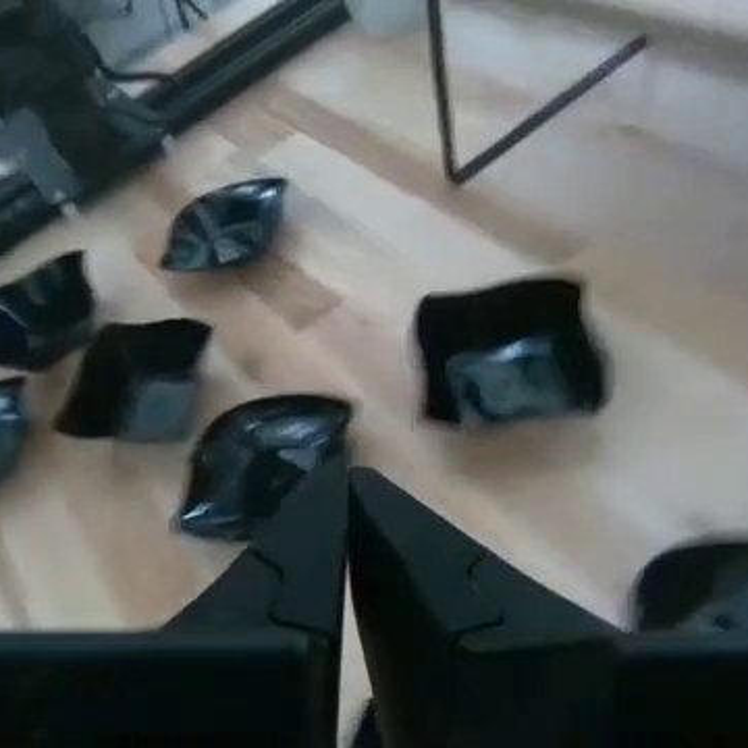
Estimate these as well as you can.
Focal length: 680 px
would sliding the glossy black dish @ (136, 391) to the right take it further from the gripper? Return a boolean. False
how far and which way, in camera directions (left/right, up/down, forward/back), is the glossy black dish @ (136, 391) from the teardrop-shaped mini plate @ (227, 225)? Left 5.3 cm; down 11.7 cm; back 5.4 cm
